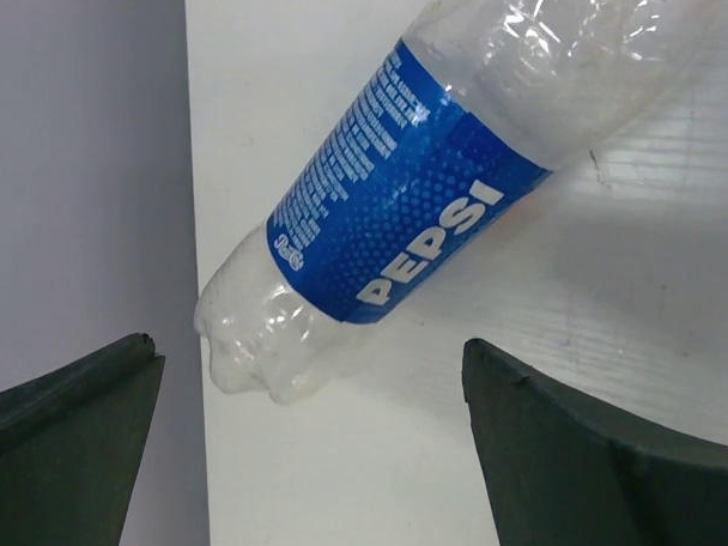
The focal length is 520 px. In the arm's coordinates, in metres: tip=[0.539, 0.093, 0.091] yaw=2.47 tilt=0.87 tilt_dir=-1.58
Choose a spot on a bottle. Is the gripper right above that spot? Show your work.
Bottle: at (516, 77)
Going straight down, the gripper lands at: (363, 322)
Offset right in the picture ≈ 0.045 m
Offset up in the picture ≈ 0.072 m
Picture right, in the arm's axes = (cos(yaw), sin(yaw)) = (cos(2.47), sin(2.47)) = (-0.783, 0.622)
Picture up, in the arm's axes = (-sin(yaw), cos(yaw)) = (-0.622, -0.783)
Move = offset right · picture right + offset up · picture up = 0.045 · (-0.783, 0.622) + 0.072 · (-0.622, -0.783) = (-0.080, -0.028) m
Target = tip + move = (0.539, 0.093) + (-0.080, -0.028) = (0.459, 0.065) m
Length of the move = √((-0.080)² + (-0.028)²) = 0.085 m
Lined up (within 0.02 m)? 0.085 ≥ 0.02, so no
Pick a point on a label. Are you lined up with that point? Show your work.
Label: at (411, 179)
Going straight down, the gripper lands at: (363, 322)
Offset right in the picture ≈ 0.022 m
Offset up in the picture ≈ 0.047 m
Picture right, in the arm's axes = (cos(yaw), sin(yaw)) = (cos(2.47), sin(2.47)) = (-0.783, 0.622)
Picture up, in the arm's axes = (-sin(yaw), cos(yaw)) = (-0.622, -0.783)
Move = offset right · picture right + offset up · picture up = 0.022 · (-0.783, 0.622) + 0.047 · (-0.622, -0.783) = (-0.046, -0.023) m
Target = tip + move = (0.539, 0.093) + (-0.046, -0.023) = (0.493, 0.070) m
Length of the move = √((-0.046)² + (-0.023)²) = 0.051 m
Lined up (within 0.02 m)? 0.051 ≥ 0.02, so no
